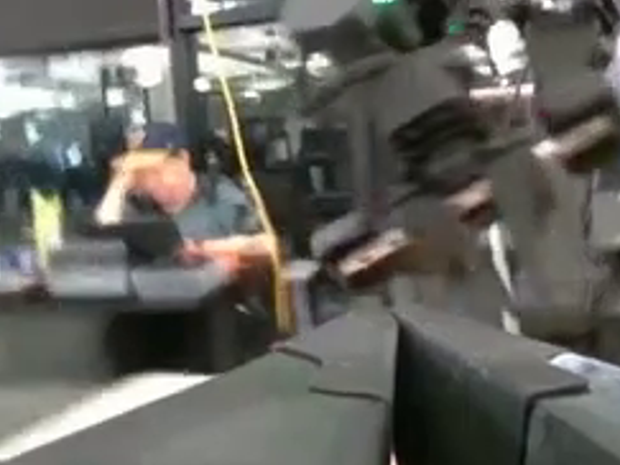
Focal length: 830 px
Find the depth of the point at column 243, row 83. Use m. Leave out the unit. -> 3.060
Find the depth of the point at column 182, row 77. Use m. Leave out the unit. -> 3.093
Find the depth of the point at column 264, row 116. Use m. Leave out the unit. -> 3.066
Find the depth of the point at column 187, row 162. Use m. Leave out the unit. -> 3.095
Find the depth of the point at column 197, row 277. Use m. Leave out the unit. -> 2.219
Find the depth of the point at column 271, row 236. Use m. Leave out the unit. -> 3.055
